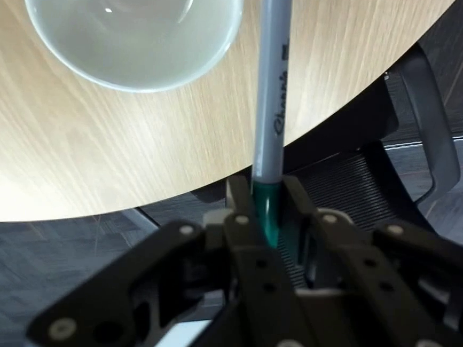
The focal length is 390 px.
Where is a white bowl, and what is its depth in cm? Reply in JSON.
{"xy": [136, 24], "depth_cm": 29.7}
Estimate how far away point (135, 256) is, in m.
0.108
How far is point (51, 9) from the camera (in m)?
0.251
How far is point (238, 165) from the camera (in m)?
0.477
